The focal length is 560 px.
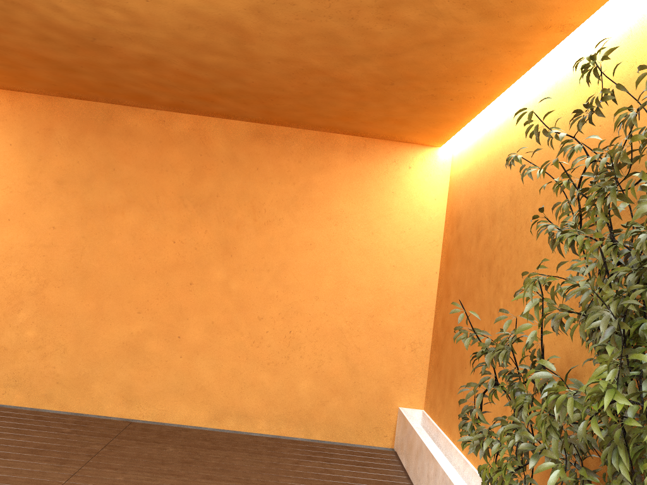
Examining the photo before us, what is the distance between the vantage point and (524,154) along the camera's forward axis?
12.1 feet

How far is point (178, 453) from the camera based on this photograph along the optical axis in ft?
14.9

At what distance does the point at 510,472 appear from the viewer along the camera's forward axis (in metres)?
2.07

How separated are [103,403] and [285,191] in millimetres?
2685

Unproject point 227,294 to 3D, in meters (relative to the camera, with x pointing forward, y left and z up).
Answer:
(5.45, 0.93, -0.51)

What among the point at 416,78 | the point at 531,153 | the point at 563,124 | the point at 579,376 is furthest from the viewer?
the point at 416,78

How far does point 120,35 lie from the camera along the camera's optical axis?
145 inches

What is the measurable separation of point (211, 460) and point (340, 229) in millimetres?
2392

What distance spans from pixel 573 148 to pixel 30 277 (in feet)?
16.2

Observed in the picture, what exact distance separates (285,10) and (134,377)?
3.82 m

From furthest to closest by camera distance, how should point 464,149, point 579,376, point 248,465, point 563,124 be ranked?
point 464,149, point 248,465, point 563,124, point 579,376

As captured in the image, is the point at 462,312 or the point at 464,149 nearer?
the point at 462,312

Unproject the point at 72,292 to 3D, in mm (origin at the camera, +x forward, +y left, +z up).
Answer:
(5393, 2417, -483)

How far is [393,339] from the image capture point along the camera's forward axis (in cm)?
550

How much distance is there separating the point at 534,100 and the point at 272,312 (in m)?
3.07

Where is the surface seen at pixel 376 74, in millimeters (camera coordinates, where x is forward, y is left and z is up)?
(3831, -361, 1151)

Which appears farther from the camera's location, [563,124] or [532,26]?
[563,124]

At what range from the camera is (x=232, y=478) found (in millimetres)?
4169

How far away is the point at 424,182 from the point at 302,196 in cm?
122

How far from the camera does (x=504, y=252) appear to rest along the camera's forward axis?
3.82 m

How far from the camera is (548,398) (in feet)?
5.70

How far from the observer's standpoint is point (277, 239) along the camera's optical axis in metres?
5.50

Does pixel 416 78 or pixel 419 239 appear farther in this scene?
pixel 419 239
